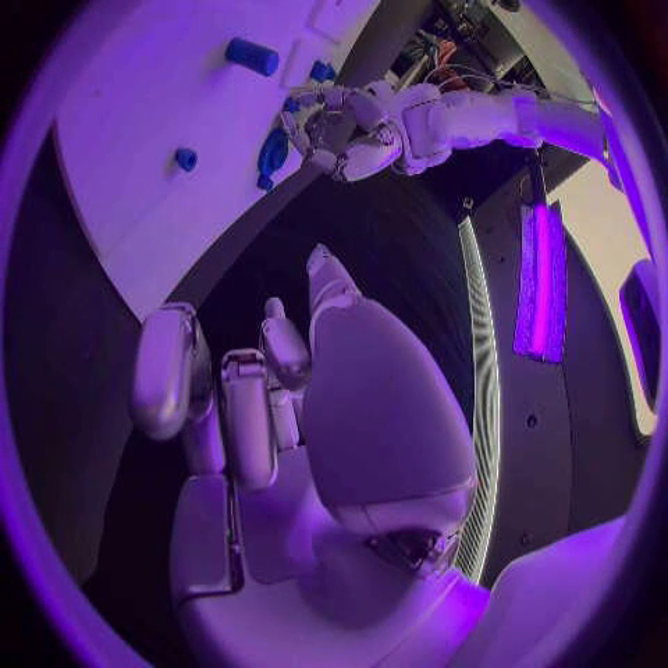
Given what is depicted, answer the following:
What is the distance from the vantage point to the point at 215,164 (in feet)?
0.466

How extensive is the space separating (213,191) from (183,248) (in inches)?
2.50

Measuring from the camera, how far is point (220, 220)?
216 millimetres

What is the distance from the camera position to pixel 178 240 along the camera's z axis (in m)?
0.155

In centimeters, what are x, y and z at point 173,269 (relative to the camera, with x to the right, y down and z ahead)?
(-18.3, -6.1, 17.0)

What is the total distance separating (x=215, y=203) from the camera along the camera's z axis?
183 mm

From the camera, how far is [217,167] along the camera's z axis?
14.8cm

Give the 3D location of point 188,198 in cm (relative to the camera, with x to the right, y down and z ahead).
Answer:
(-13.9, -10.7, 13.5)

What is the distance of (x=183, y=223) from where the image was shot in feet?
0.484

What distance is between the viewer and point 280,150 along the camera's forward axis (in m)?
0.223

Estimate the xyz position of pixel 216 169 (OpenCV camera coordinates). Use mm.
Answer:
(-120, -140, 148)

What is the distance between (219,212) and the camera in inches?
7.92

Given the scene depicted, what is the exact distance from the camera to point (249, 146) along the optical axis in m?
0.173
